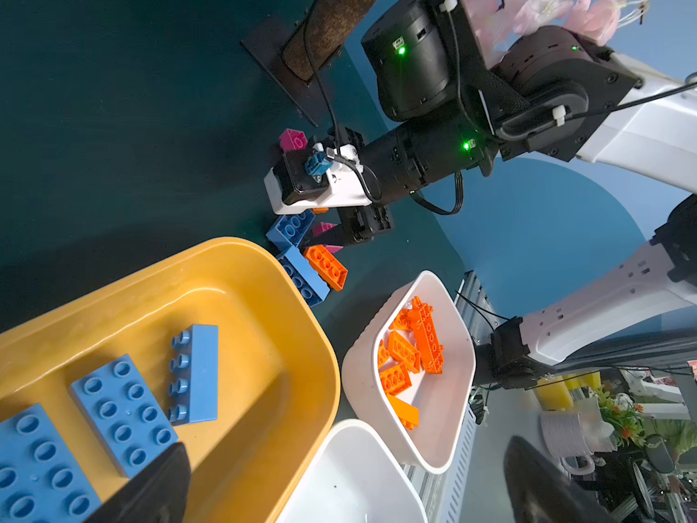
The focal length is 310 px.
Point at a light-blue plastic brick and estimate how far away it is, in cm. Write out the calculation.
Pixel: (193, 388)
Edge pixels: (175, 375), (217, 376)
Apparent size = √((217 − 175)² + (376 − 375)²) = 42 px
Real size ≈ 3.0 cm
Depth = focal length × real size / apparent size = 310 × 3.0 / 42 = 22.1 cm
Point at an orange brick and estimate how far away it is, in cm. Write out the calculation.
Pixel: (323, 257)
Edge pixels: (309, 248), (343, 283)
Apparent size = √((343 − 309)² + (283 − 248)²) = 49 px
Real size ≈ 6.2 cm
Depth = focal length × real size / apparent size = 310 × 6.2 / 49 = 39.2 cm
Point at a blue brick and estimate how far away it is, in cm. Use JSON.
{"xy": [113, 396], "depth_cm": 19.2}
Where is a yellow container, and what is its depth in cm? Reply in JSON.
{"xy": [224, 286], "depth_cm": 28.0}
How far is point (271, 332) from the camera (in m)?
0.291
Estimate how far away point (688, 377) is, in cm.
66.0
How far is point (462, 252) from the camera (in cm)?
80.0
